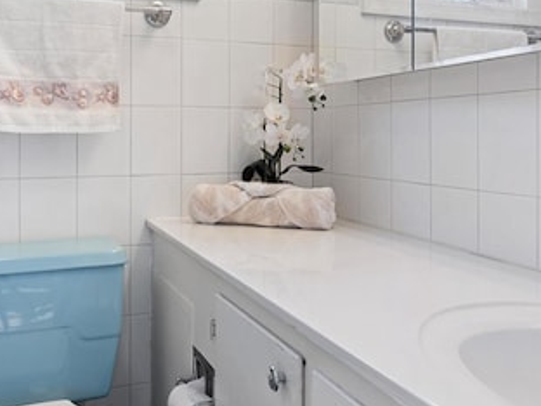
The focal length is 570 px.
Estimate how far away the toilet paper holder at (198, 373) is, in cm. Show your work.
Endpoints: (194, 346), (180, 384)
True size ≈ 8.8 cm
Size in the image = √((194 - 180)² + (384 - 346)²) = 40 px
Distance from the camera = focal length × true size / size in the image = 570 × 8.8 / 40 = 125.4 cm
